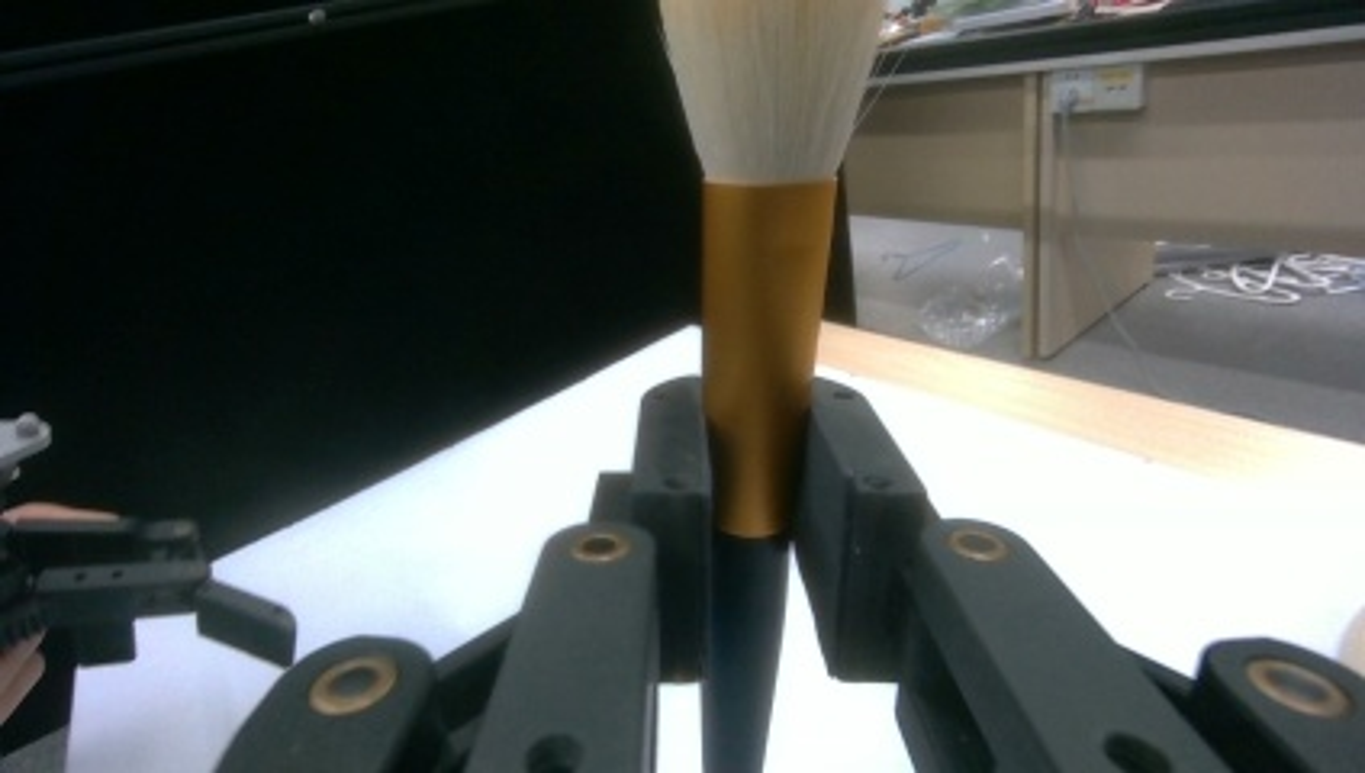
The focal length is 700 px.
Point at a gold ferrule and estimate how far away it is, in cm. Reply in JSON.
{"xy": [764, 220], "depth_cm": 8.2}
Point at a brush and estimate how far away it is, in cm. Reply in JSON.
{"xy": [771, 56], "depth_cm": 7.4}
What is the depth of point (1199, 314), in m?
1.774
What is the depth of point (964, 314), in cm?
203.0
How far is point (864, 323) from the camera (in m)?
2.148
